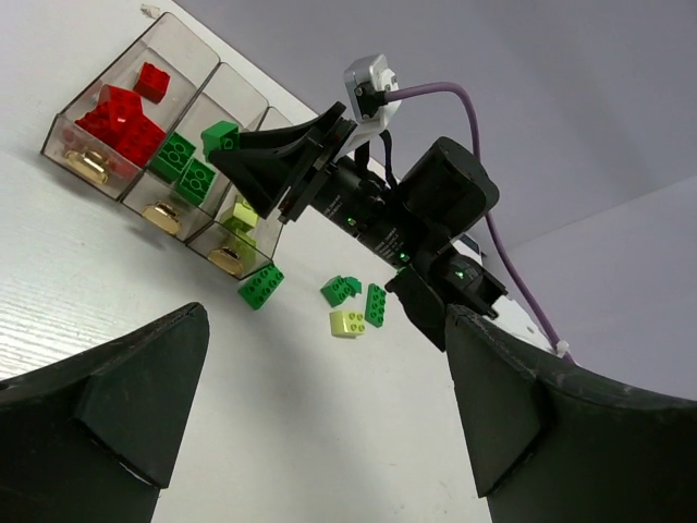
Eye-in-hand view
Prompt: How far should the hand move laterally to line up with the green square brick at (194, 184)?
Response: Left: 16.4 cm

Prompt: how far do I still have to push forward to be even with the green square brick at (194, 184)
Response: 29.9 cm

